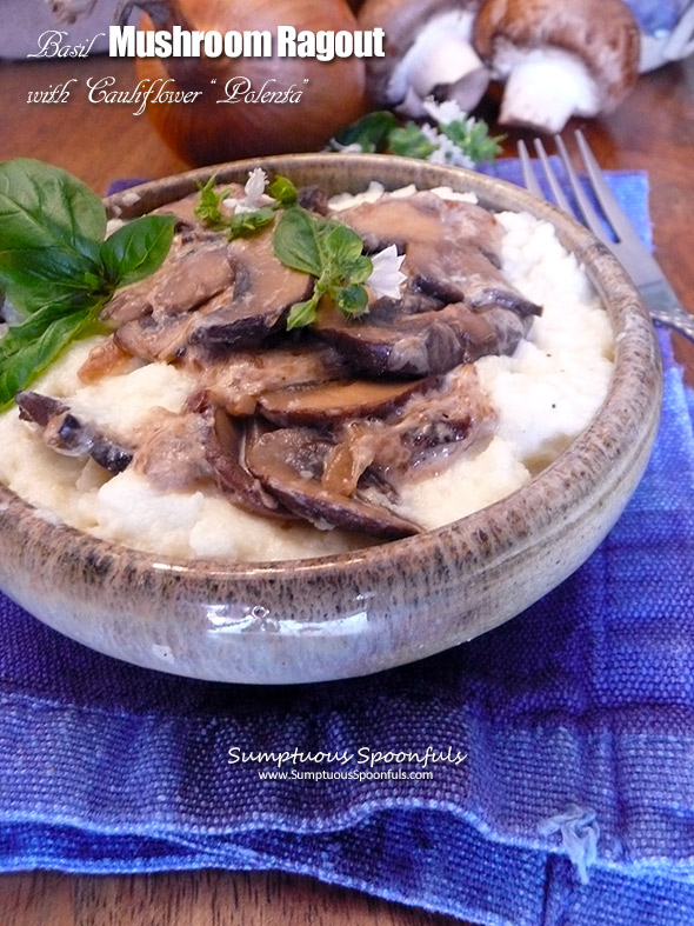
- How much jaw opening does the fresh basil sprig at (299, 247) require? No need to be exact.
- 2 centimetres
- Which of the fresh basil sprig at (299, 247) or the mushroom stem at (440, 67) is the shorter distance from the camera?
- The fresh basil sprig
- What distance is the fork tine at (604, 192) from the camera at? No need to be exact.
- 36 centimetres
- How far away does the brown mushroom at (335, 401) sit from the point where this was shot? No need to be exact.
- 24 centimetres
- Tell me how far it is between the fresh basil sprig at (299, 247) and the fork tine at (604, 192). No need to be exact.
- 14 centimetres
